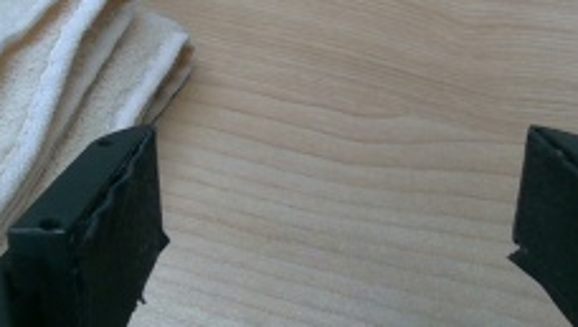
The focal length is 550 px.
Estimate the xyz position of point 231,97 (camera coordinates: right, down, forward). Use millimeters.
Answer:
(-19, -22, 184)

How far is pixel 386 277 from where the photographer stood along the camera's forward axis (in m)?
0.146

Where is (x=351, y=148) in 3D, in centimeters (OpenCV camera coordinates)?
(1.9, -0.5, 16.9)

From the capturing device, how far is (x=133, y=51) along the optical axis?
166 mm

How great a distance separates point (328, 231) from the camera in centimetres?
15.4

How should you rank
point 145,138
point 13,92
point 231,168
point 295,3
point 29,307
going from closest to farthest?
point 29,307 < point 145,138 < point 13,92 < point 231,168 < point 295,3

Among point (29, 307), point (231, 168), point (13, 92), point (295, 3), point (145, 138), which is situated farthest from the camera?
point (295, 3)

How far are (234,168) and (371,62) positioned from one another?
2.41 inches

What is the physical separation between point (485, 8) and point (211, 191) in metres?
0.120

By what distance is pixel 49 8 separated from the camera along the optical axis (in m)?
0.148

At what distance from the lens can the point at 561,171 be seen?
0.270ft

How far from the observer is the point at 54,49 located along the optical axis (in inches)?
5.69

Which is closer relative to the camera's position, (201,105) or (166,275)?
(166,275)

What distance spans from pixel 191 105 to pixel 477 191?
94mm

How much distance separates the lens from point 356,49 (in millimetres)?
192

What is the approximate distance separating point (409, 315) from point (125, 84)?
10.1cm

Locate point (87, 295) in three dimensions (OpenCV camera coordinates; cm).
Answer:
(-2.5, 1.6, 6.9)

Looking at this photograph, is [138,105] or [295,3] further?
[295,3]

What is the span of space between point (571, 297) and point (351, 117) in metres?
0.101

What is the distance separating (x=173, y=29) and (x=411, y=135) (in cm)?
8.4

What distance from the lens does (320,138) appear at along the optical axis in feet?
0.565

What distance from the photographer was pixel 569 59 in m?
0.183

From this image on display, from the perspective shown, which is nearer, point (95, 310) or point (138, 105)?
point (95, 310)
